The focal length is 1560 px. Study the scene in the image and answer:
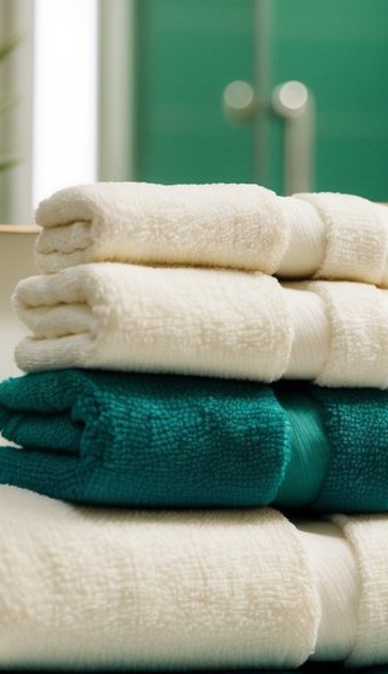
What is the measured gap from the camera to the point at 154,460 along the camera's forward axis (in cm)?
74

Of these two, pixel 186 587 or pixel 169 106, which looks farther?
pixel 169 106

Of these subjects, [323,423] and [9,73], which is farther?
[9,73]

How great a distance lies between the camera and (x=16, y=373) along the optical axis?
109 centimetres

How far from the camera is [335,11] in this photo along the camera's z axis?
1.16 metres

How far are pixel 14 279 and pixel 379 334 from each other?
0.36 metres

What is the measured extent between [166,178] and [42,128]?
95mm

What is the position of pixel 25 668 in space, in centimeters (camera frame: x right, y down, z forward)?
(-8, 15, 72)

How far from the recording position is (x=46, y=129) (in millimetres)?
1090

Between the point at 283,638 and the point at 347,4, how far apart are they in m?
0.57

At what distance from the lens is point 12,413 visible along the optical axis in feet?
2.78

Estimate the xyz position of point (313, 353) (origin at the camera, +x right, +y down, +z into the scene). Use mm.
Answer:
(61, 8, 796)

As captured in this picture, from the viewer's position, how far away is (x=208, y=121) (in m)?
1.12

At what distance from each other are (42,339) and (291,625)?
0.20 meters

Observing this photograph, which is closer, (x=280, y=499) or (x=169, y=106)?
(x=280, y=499)

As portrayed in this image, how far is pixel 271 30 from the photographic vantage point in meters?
1.14

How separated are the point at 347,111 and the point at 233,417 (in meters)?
0.47

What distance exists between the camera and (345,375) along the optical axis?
0.80 m

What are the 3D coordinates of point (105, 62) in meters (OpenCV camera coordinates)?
(-0.06, -0.20, 1.10)

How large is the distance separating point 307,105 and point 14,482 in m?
0.44

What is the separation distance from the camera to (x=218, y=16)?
112 cm
